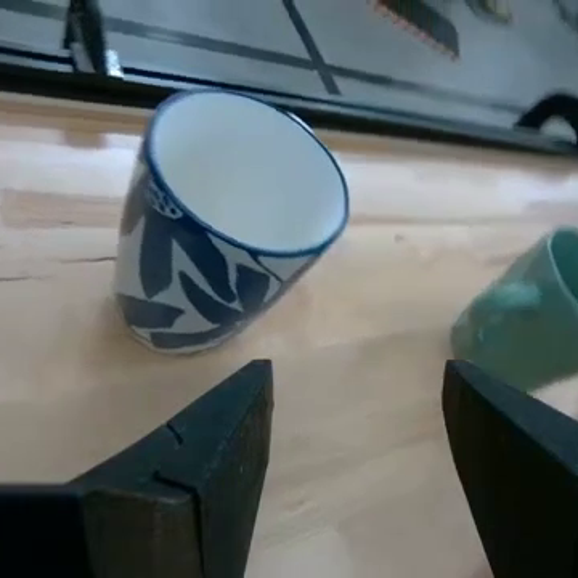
Q: Where would you grab the teal-green mug at [556, 321], its right or left side, to pull it out toward the nearest side edge of the image?
A: Right
Q: For someone standing behind the camera and facing the same way, is the white-and-blue mug at [235, 211] to their right or left of the teal-green mug at [556, 321]?
A: Left
Q: Turning the photo 90 degrees so its right edge becomes the bottom, would the white-and-blue mug at [235, 211] be below or above the gripper?
A: Above
Q: Calling sorted(objects, key=lambda o: o.y) on pixel coordinates with y pointing down, which is last, the white-and-blue mug at [235, 211] or the teal-green mug at [556, 321]?
A: The teal-green mug
